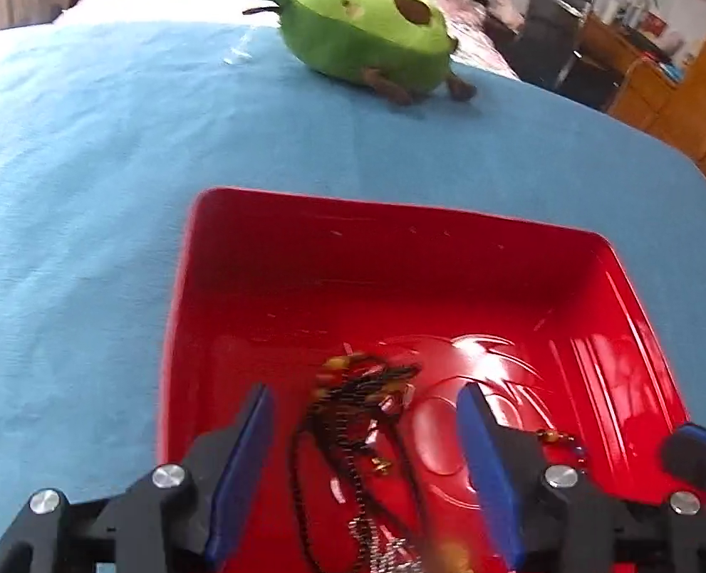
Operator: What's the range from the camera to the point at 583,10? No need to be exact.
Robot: 1490 mm
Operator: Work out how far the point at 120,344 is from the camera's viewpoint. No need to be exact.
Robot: 203 mm
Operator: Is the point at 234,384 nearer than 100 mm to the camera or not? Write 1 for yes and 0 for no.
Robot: 0
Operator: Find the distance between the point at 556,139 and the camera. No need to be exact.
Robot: 463 mm
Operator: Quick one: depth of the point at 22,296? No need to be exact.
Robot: 201 mm
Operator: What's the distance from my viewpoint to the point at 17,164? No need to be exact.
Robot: 255 mm
